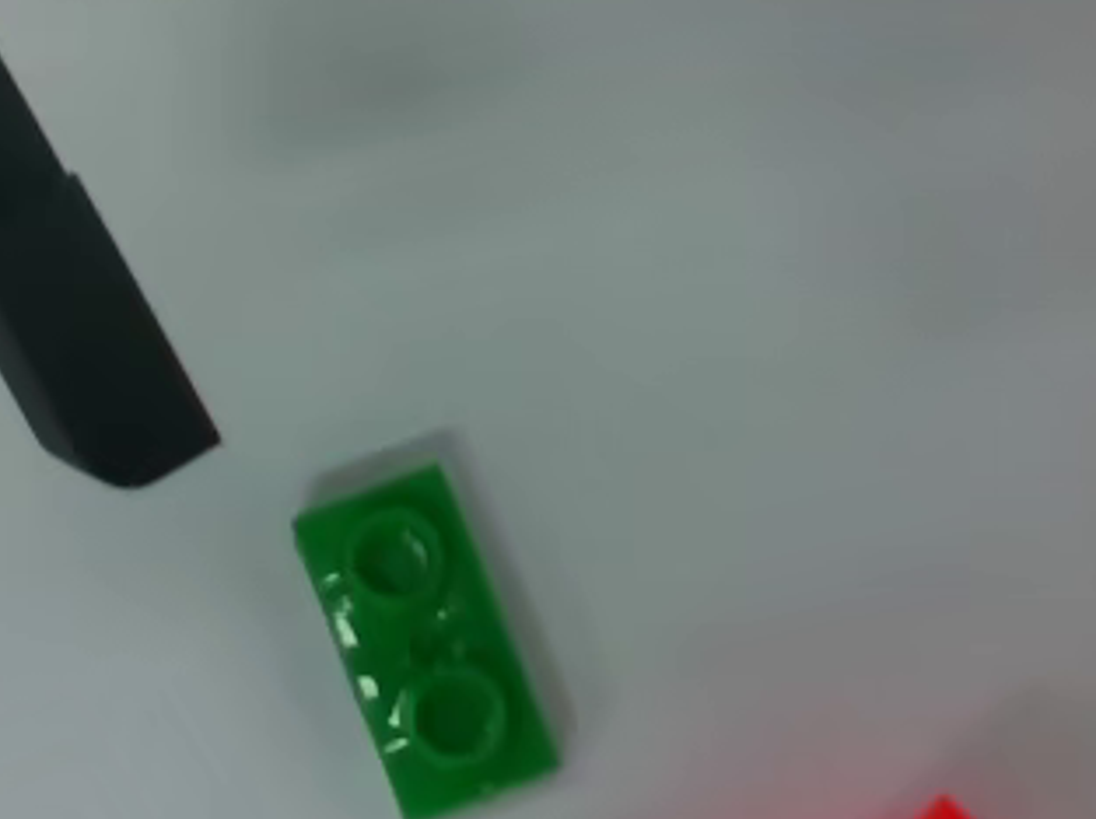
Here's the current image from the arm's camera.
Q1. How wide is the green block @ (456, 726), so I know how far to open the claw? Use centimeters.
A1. ~1.6 centimeters

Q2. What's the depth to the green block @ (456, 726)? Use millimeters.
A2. ~198 millimeters

